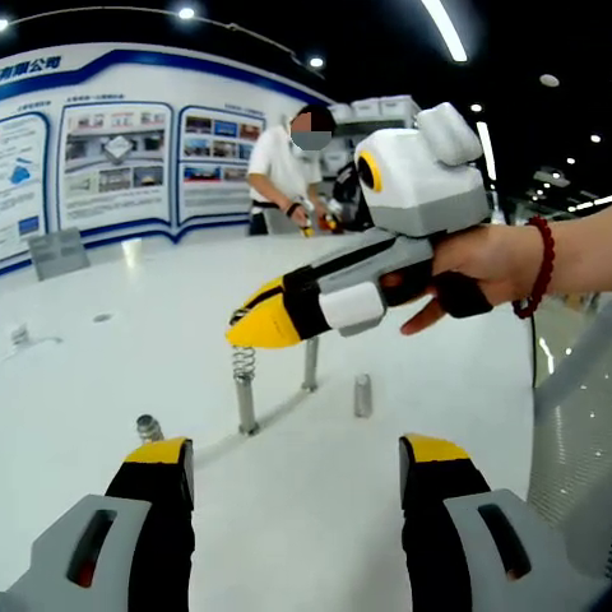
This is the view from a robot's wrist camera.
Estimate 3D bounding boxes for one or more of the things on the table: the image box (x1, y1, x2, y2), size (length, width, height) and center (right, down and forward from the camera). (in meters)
metal cylinder: [235, 377, 259, 436], [0.014, 0.005, 0.055], [-0.044, 0.081, 0.193] m

